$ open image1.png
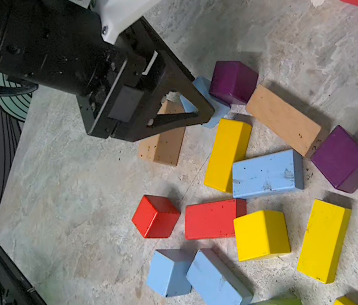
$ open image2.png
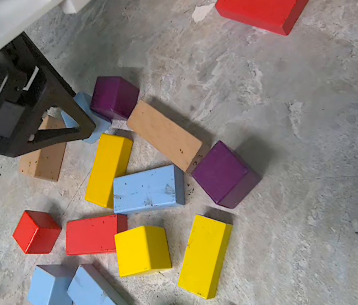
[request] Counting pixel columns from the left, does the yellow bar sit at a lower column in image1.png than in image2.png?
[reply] no
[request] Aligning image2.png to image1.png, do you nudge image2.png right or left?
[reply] right
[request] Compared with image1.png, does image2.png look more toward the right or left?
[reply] right
